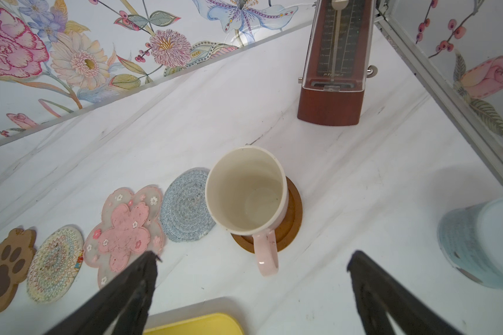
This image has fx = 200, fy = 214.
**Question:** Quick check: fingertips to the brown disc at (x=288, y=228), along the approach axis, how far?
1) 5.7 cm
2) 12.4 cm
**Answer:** 2)

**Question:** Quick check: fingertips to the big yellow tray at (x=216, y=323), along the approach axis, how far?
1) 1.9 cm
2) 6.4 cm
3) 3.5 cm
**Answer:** 2)

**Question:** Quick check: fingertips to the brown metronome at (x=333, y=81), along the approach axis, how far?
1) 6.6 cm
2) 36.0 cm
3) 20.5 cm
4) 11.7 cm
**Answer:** 3)

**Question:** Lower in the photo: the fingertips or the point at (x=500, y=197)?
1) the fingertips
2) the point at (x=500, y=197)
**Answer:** 1)

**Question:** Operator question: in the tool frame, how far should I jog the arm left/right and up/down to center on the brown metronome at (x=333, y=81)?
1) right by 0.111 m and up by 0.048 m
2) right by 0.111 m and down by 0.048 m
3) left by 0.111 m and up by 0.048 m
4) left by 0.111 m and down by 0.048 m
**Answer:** 1)

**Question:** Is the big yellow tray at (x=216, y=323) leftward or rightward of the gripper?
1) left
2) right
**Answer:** 1)

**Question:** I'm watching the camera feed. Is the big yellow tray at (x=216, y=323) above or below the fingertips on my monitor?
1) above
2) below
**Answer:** 2)

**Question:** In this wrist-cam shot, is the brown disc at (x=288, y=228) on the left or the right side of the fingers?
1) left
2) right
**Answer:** 2)

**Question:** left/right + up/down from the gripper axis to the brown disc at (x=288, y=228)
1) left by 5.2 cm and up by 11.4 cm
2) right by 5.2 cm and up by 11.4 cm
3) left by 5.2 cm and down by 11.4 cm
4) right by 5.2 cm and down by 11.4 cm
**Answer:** 4)

